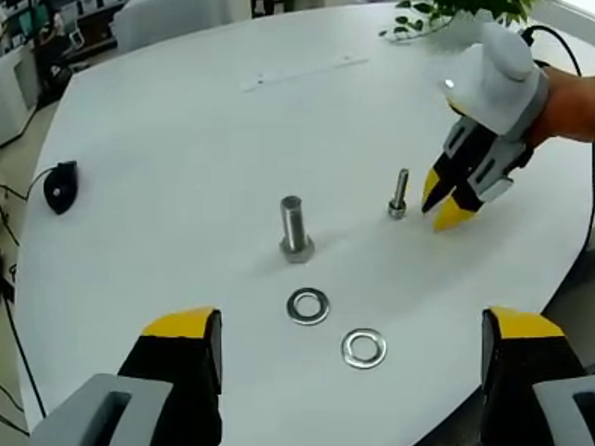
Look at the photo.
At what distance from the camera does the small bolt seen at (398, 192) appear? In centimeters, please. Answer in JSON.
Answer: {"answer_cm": 31.6}
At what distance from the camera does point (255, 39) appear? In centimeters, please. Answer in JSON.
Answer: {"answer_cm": 79.3}
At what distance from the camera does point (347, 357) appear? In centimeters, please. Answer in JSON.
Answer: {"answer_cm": 24.1}
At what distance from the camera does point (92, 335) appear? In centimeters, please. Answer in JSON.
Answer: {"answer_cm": 25.7}
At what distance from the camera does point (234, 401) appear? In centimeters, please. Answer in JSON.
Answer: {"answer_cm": 22.1}
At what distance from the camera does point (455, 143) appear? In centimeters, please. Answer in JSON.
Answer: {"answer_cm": 28.3}
